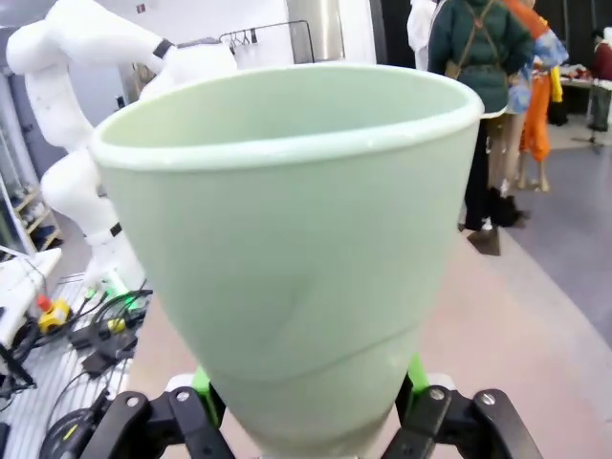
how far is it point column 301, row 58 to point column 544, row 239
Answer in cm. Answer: approx. 307.1 centimeters
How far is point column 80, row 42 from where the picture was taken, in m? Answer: approx. 0.424 meters
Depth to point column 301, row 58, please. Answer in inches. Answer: approx. 139.0 inches
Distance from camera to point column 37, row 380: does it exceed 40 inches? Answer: no
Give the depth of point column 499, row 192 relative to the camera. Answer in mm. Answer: approx. 2069 millimeters
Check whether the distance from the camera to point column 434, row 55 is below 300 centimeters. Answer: yes
